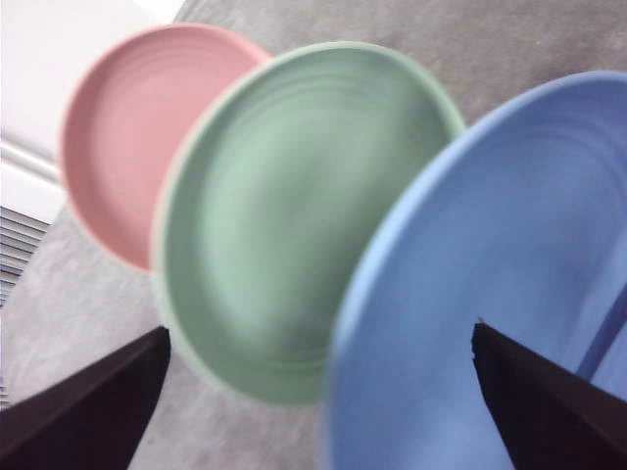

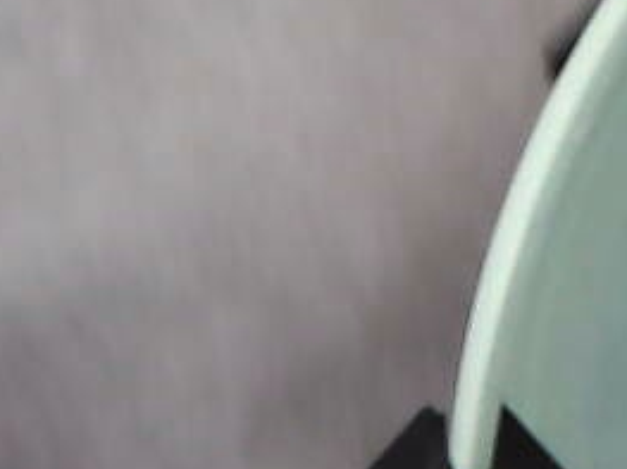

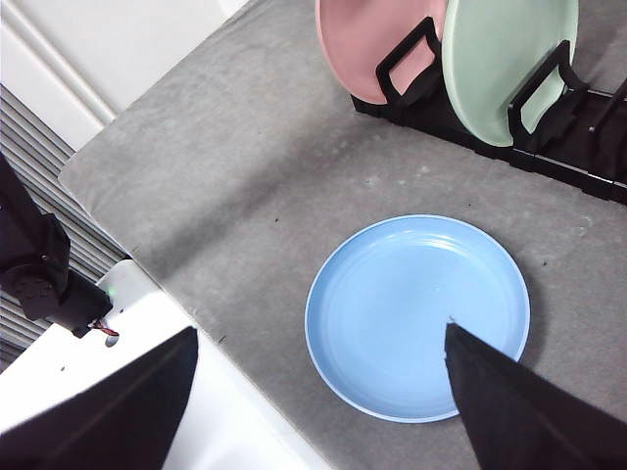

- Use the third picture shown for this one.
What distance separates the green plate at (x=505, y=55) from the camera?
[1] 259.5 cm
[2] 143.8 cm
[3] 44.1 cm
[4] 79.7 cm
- 3
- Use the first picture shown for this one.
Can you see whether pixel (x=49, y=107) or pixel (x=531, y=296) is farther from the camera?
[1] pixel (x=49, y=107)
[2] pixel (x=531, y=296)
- 1
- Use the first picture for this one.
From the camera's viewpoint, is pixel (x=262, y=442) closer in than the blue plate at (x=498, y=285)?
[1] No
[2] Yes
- 1
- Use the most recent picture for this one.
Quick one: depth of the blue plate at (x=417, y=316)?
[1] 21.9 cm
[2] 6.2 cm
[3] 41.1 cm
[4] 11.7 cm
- 3
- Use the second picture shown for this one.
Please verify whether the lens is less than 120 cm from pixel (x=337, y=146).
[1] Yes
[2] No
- 1
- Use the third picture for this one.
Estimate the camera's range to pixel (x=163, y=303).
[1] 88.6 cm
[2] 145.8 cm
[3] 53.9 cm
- 3
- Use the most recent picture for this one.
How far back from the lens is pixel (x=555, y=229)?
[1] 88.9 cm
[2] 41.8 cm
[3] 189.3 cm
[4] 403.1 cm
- 2
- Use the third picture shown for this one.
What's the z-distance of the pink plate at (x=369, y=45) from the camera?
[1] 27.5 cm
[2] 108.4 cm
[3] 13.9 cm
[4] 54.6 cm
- 4
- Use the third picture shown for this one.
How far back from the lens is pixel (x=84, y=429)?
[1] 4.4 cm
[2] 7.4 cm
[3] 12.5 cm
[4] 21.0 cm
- 2
